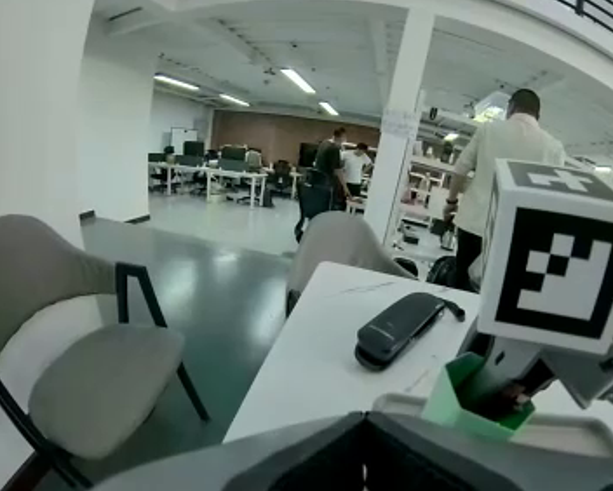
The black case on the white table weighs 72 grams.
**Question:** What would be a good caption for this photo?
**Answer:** A black case and a green container sit on a white table in a bright open-plan office.

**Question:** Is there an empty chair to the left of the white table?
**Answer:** Yes, there is.

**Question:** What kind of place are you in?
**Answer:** You are in a bright, open-plan office or workshop with white walls, desks and chairs.

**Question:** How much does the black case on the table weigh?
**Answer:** 72 grams

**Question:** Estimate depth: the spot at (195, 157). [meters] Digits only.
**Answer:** 5.43

